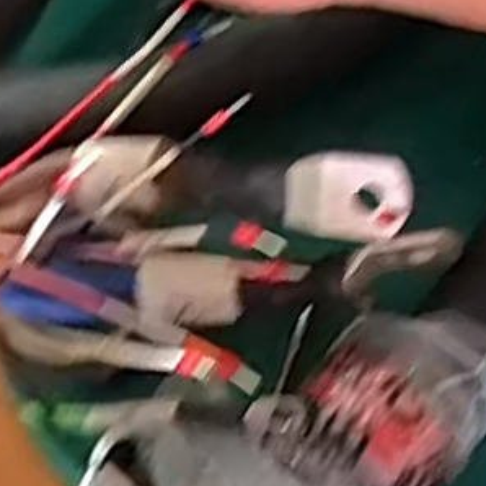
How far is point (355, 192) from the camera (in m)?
0.31
